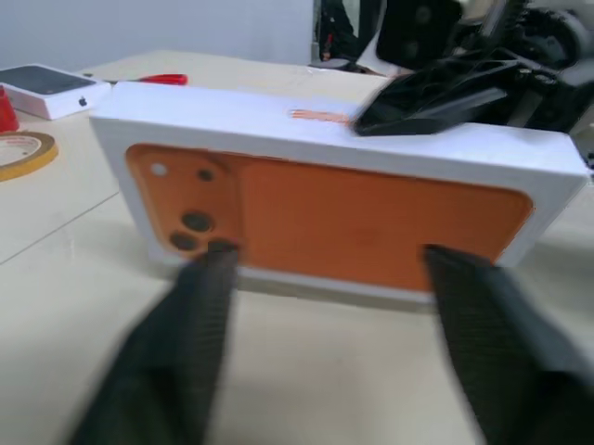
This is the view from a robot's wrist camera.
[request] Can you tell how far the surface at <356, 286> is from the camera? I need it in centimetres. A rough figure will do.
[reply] 20 cm.
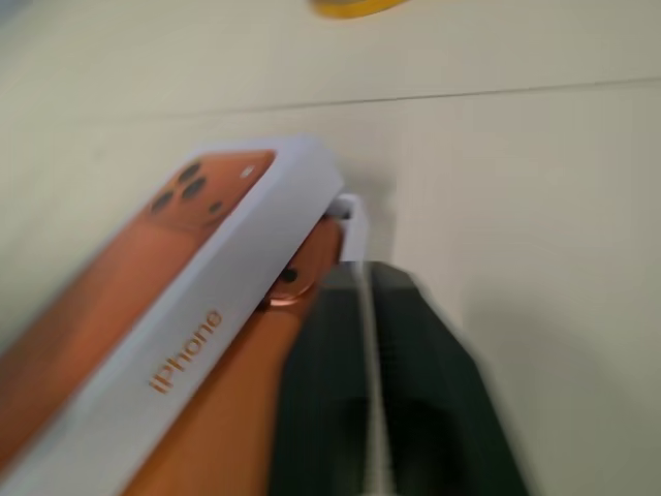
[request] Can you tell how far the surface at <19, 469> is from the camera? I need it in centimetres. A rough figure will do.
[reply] 9 cm.
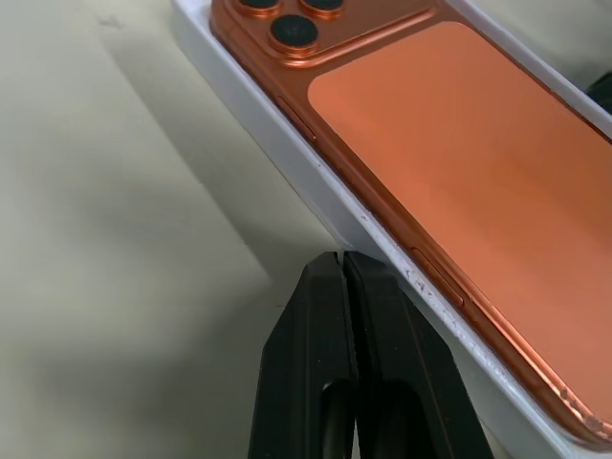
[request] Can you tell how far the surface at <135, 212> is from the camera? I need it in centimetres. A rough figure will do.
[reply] 10 cm.
